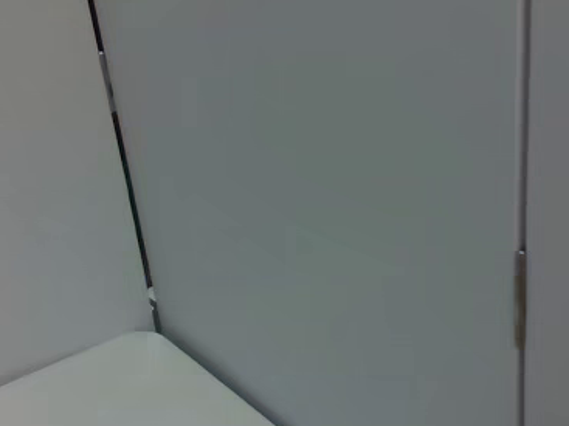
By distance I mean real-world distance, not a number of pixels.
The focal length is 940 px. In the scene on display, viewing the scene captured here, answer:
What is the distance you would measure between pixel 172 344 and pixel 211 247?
135 mm

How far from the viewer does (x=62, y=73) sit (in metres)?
0.667

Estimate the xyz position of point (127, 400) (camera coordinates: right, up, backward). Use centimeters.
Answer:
(-11.2, -13.4, -67.0)

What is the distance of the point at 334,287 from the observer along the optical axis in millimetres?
507

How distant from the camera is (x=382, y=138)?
1.399ft

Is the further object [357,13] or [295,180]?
[295,180]

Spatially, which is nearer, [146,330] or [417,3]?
[417,3]

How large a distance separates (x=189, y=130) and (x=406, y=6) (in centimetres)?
24.1

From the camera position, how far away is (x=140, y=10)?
1.967 ft

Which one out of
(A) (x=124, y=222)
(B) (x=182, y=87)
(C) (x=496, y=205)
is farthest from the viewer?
(A) (x=124, y=222)

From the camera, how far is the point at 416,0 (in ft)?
1.242

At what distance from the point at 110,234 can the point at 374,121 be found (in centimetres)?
34.9

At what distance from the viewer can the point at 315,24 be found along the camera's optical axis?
0.443 m

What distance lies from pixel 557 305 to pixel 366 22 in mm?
146

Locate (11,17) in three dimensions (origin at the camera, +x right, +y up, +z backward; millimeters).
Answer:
(-180, 129, -637)

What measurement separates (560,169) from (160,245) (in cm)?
41.2

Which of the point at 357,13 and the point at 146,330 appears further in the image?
the point at 146,330

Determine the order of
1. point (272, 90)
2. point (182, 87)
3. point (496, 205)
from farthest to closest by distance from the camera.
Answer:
point (182, 87) > point (272, 90) > point (496, 205)

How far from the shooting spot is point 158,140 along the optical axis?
2.108ft

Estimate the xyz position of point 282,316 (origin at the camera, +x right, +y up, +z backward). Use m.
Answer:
(-0.001, -0.064, -0.571)

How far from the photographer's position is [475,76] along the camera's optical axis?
1.192 feet

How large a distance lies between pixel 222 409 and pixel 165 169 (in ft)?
0.562

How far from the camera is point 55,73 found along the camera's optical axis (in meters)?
0.664
